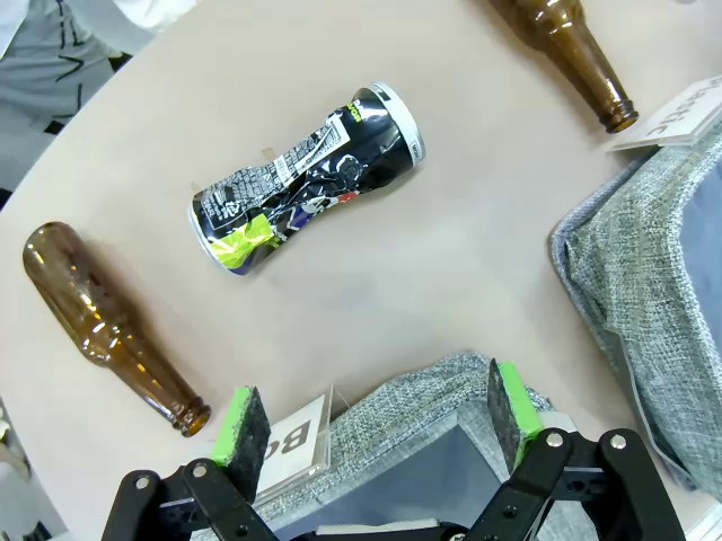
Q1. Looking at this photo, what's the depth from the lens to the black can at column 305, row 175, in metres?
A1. roughly 0.213 metres

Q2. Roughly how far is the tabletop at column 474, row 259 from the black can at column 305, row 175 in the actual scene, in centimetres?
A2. roughly 11.0 centimetres

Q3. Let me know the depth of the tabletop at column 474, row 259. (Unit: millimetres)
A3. roughly 239 millimetres

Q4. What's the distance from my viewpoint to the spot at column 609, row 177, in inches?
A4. roughly 9.1 inches

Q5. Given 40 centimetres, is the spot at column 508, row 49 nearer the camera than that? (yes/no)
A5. yes

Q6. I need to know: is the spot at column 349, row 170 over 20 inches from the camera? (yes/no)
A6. no

